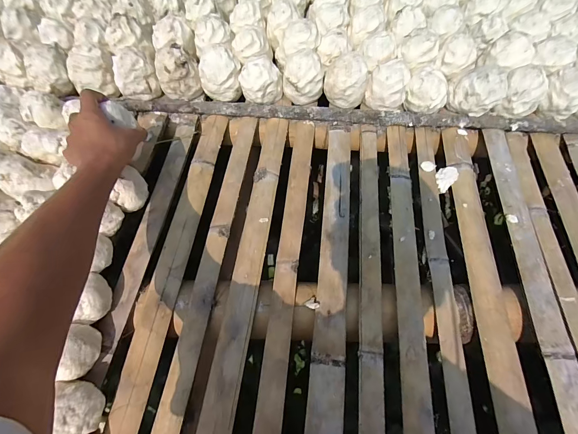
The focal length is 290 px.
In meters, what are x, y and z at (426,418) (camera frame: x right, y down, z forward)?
(0.168, 0.245, 0.350)

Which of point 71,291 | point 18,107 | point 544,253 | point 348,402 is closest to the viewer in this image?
point 71,291

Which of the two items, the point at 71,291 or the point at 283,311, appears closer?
the point at 71,291

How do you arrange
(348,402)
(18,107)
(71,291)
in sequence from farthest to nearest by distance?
(18,107) > (348,402) > (71,291)

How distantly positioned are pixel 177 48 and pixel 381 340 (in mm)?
622

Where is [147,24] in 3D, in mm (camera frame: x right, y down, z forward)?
(-318, -432, 645)

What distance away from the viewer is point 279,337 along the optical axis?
1.315ft

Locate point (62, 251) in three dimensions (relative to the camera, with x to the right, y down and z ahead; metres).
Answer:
(-0.211, 0.032, 0.267)

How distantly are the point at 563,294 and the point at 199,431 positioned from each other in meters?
0.55

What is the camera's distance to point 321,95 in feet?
2.02

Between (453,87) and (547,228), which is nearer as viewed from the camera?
(547,228)

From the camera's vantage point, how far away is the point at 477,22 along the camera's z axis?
64.1 centimetres

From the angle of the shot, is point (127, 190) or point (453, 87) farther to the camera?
point (453, 87)

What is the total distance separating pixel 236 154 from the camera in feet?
1.82

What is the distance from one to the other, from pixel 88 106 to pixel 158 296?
291mm

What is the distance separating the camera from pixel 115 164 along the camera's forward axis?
381mm

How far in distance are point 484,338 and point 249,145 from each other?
49.5 centimetres

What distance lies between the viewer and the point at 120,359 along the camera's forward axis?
15.84 inches

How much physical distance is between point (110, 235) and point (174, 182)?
13.8cm

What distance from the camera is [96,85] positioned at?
1.914 feet

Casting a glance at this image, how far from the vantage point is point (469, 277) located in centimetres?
44.6

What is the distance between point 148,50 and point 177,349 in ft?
1.95

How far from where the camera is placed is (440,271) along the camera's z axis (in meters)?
0.44
